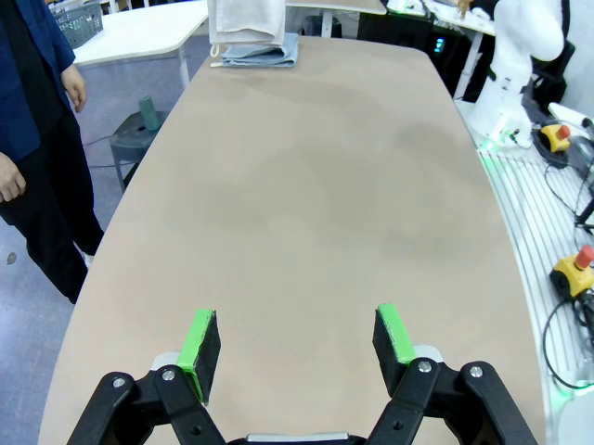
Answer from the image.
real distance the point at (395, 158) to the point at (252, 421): 449 mm
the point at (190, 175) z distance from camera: 506 mm
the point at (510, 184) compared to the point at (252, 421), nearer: The point at (252, 421)
